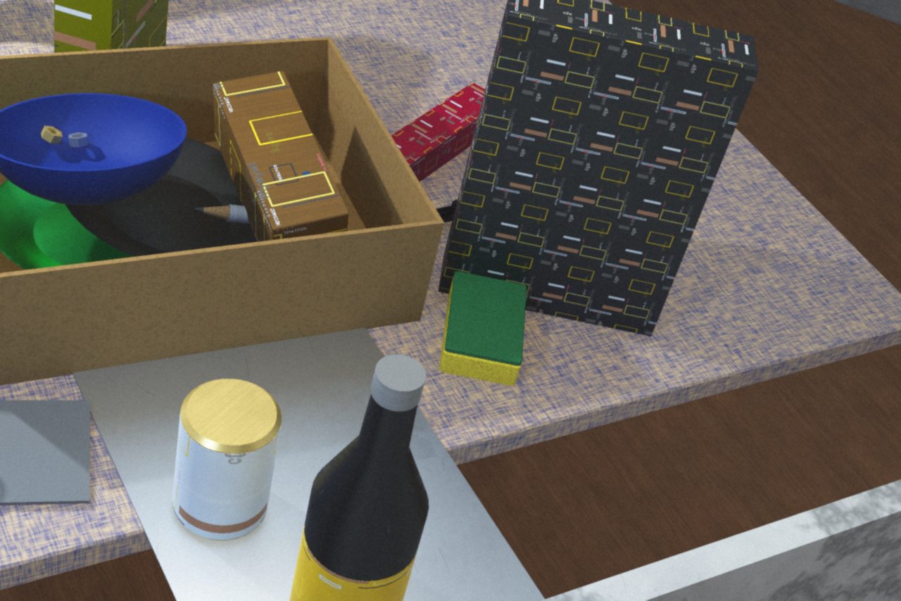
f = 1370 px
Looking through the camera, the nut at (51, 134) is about 4ft away.
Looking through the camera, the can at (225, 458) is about 3ft away.
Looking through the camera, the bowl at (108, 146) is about 4ft away.
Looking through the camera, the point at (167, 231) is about 4ft away.
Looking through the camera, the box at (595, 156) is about 4ft away.
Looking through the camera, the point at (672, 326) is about 4ft away.
